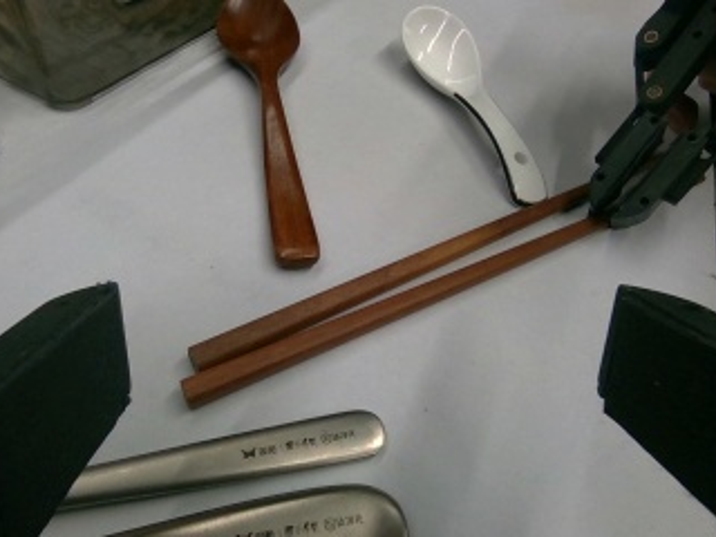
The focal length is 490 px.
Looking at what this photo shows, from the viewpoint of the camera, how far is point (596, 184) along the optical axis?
201 mm

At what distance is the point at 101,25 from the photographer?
0.188m

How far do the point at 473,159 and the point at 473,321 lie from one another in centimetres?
9.0

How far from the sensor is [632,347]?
0.079m

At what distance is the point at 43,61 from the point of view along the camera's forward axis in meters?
0.179

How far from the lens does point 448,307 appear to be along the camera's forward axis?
0.168m

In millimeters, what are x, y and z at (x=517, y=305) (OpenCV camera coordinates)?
(55, 13, 174)

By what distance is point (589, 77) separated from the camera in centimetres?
29.8

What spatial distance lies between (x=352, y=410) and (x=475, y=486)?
3.8 centimetres

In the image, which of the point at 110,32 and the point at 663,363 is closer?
the point at 663,363

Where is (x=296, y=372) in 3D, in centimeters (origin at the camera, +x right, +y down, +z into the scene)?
(-1.8, 3.0, 14.1)

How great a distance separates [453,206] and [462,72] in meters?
0.091

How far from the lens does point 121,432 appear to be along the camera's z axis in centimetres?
12.0

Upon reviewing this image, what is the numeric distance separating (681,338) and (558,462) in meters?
0.083

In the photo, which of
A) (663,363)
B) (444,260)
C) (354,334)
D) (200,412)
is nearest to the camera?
(663,363)

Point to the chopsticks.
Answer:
(385,307)

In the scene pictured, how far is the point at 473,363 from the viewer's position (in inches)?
6.11

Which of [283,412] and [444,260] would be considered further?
[444,260]
